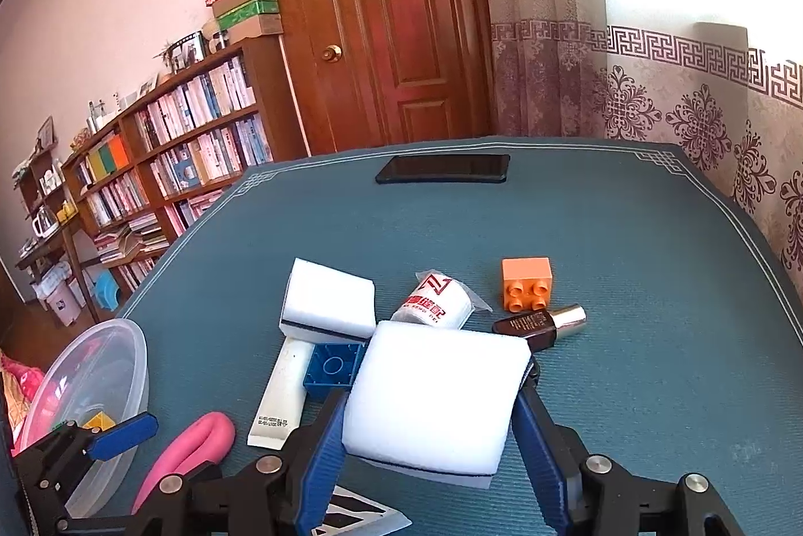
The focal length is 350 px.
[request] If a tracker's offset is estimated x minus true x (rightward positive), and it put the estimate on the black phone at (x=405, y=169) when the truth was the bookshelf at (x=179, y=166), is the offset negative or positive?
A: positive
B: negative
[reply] A
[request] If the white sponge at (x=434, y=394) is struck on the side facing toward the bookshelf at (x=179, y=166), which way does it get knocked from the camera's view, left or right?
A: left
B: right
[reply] B
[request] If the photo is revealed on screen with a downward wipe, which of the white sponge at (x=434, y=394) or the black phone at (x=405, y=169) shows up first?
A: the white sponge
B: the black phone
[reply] B
